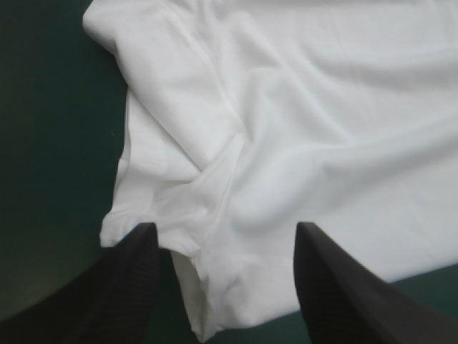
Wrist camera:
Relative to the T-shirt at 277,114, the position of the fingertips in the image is lower.
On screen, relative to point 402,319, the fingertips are higher.
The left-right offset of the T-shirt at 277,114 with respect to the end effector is 3.5 centimeters right.
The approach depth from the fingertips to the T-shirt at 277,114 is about 13.7 centimeters.
